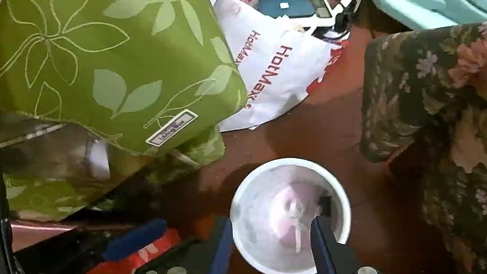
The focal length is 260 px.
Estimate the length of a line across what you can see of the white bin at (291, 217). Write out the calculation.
True size: about 18.9 cm
Edges: (245, 260), (331, 173)
Size in pixels = sqrt((331 - 245)^2 + (260 - 173)^2) = 122 px
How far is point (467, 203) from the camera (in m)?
0.187
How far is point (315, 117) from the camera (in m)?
0.600
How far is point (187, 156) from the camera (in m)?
0.539
